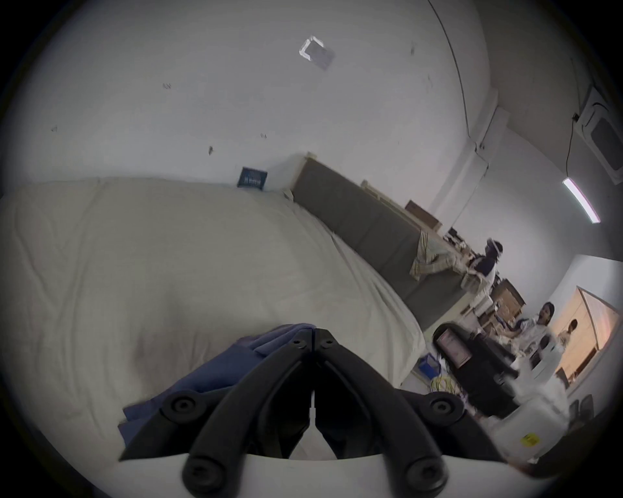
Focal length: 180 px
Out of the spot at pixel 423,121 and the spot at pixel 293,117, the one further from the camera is the spot at pixel 423,121.
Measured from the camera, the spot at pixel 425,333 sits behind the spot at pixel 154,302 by 35.4 cm.
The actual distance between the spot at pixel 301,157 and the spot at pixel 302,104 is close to 37.4 cm.
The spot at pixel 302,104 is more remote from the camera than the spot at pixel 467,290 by 38.9 cm.
